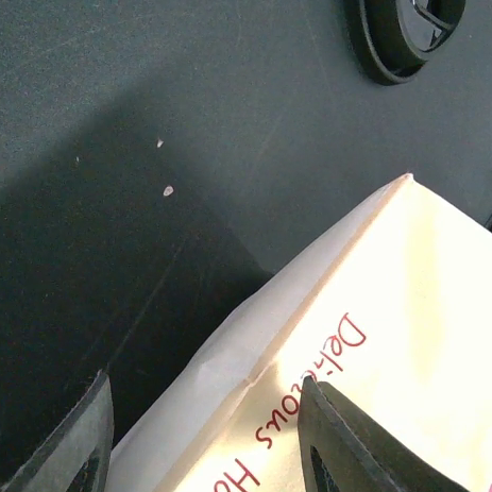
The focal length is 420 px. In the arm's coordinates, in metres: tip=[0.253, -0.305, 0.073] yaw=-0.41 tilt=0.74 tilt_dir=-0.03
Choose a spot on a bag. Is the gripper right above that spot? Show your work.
Bag: pixel (407, 308)
Spot straight below the gripper: (207, 401)
Offset right in the image: about 0.050 m
Offset up in the image: about 0.017 m
Image right, in the arm's axes = (cos(yaw), sin(yaw)) = (cos(-0.41), sin(-0.41)) = (0.917, -0.399)
Image up, in the arm's axes = (-sin(yaw), cos(yaw)) = (0.399, 0.917)
Move = offset right * image right + offset up * image up = 0.050 * (0.917, -0.399) + 0.017 * (0.399, 0.917) = (0.053, -0.004) m
Goal = tip + move = (0.253, -0.305) + (0.053, -0.004) = (0.306, -0.309) m
Distance to move = sqrt(0.053^2 + (-0.004)^2) = 0.053 m
Lined up (within 0.02 m)? 0.053 >= 0.02, so no
